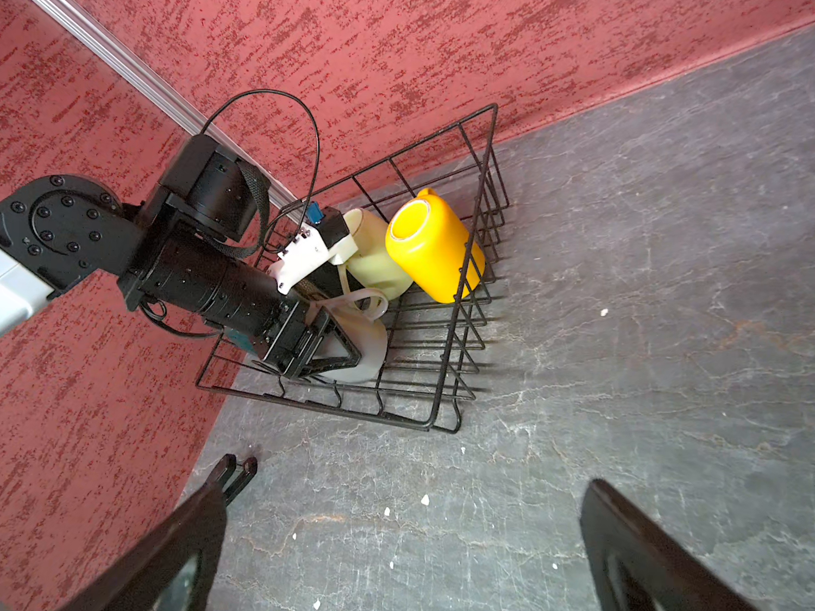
how far ahead of the gripper tips is the glossy yellow mug at (427, 234) along its axis
approx. 29.2 cm
What is the projected distance from the fingertips to the dish rack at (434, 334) along the approach direction?
approx. 33.1 cm
Looking at the gripper, is the dish rack off to its left or its right?
right
